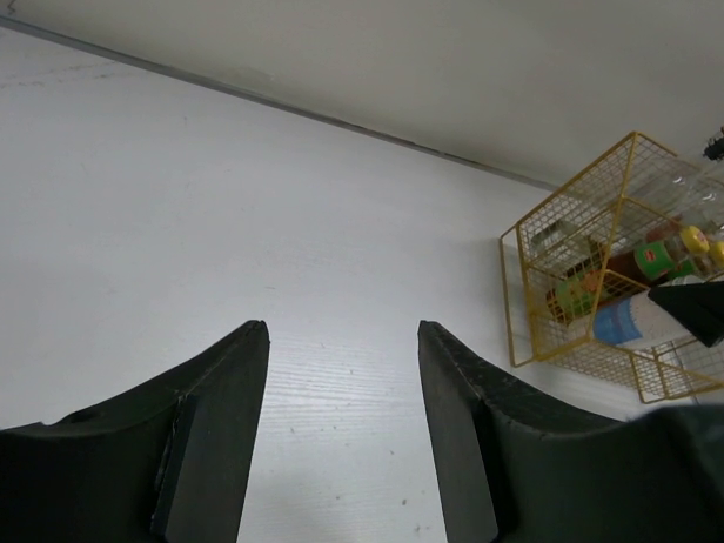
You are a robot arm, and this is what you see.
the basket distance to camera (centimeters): 66.3
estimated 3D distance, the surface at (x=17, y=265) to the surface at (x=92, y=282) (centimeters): 5.8
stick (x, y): stick not found
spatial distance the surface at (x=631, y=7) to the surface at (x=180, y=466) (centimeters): 71.7
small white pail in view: 0
